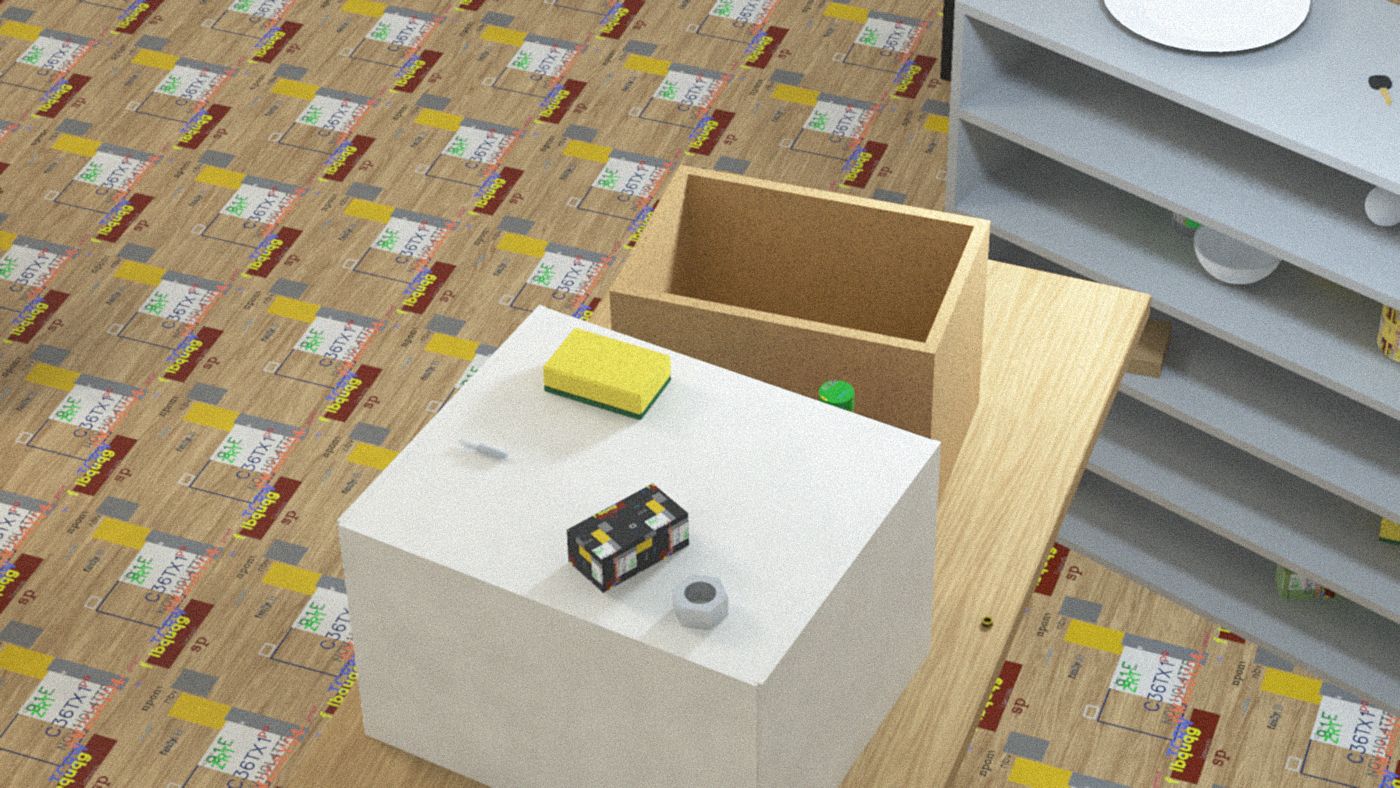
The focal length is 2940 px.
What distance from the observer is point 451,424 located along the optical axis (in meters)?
2.455

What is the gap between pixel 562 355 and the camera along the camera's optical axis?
247.7 cm

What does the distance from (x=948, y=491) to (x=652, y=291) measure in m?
0.350

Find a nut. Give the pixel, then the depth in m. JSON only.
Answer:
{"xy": [697, 592], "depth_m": 2.285}

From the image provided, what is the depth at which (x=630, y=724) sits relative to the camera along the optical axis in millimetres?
2326

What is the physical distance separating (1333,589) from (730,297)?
106.4 centimetres

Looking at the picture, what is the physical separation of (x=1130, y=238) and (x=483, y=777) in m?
1.402

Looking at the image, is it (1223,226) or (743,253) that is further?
(1223,226)

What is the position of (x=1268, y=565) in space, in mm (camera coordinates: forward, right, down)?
(3770, 729, 220)

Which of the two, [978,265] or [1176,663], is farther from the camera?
[1176,663]

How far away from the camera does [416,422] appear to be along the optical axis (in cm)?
402.9

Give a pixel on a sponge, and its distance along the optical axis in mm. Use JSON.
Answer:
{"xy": [607, 373], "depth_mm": 2459}

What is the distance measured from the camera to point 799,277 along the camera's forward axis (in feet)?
9.184

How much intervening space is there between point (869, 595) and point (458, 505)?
1.118 feet

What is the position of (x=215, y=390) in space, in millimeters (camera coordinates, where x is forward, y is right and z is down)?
(4087, -673, -5)

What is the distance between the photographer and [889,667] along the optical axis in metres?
2.494

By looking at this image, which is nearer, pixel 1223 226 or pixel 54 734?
pixel 1223 226

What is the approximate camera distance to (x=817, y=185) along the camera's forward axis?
4.431 metres

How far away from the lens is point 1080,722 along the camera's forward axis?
3585mm
